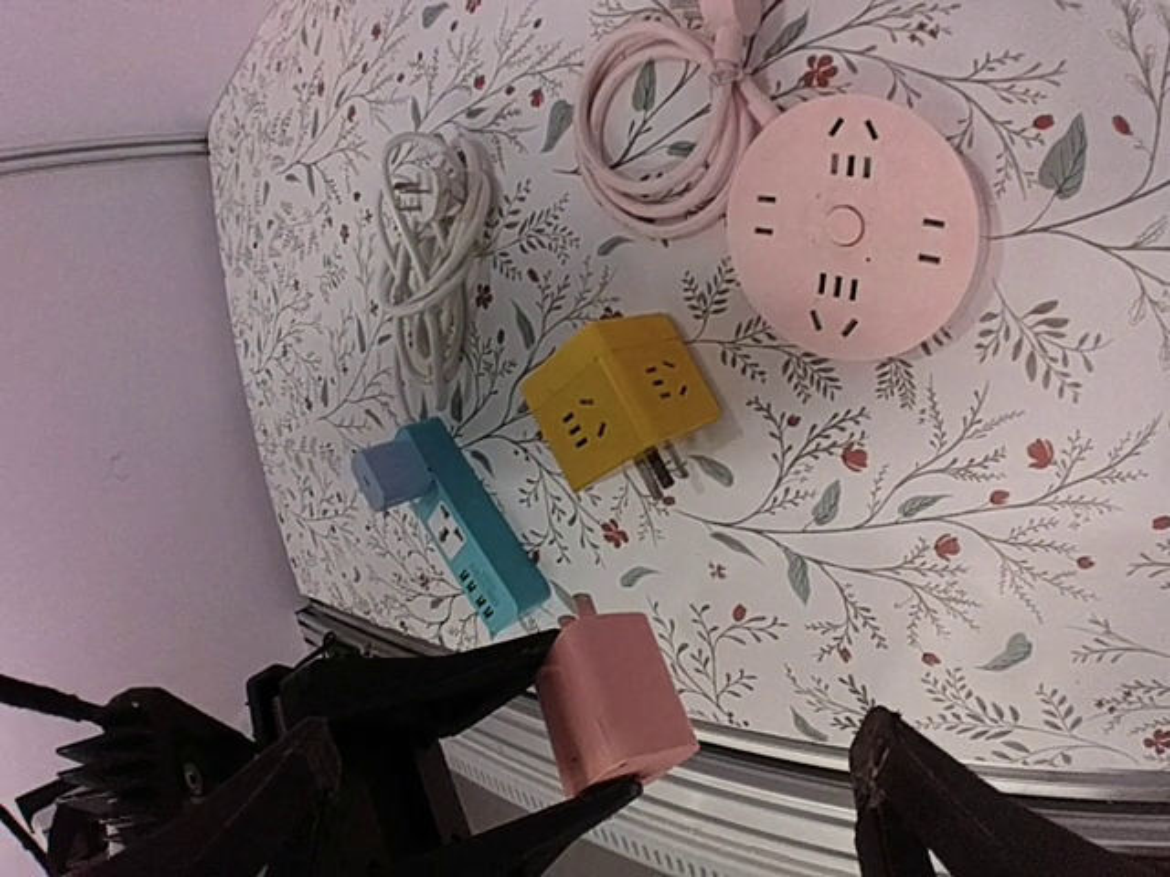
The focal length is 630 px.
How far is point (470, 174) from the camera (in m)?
0.350
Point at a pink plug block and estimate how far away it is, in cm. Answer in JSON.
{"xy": [615, 717], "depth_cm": 14.4}
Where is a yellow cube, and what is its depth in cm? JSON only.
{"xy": [624, 391], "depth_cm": 25.6}
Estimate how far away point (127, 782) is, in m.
0.080
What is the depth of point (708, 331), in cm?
28.7
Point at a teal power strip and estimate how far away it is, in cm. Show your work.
Position in the image: (421, 470)
Endpoints: (391, 441), (512, 624)
Span in the image = √((512 - 391)² + (624 - 441)²) = 219 px
Physical span ≈ 14.9 cm
Distance from the camera = focal length × physical span / span in the image = 630 × 14.9 / 219 = 42.9 cm
